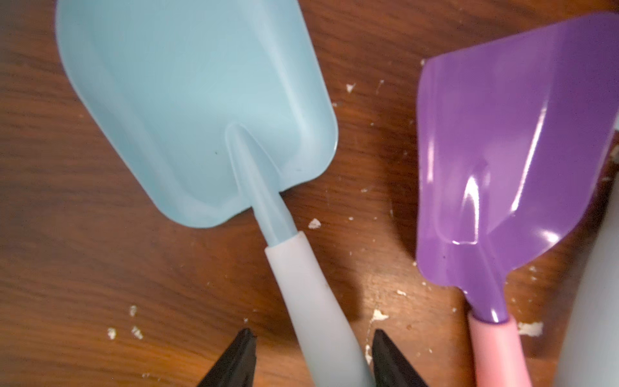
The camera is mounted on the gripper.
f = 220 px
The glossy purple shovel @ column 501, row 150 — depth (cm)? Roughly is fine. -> roughly 9 cm
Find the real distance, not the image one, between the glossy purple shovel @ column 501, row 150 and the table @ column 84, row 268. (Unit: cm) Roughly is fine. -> roughly 18 cm
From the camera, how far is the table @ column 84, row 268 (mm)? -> roughly 94 mm
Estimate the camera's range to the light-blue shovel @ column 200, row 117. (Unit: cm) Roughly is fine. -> roughly 9 cm
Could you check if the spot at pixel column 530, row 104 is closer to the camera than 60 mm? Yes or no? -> no
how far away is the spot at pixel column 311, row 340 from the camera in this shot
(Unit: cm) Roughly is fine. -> roughly 8 cm
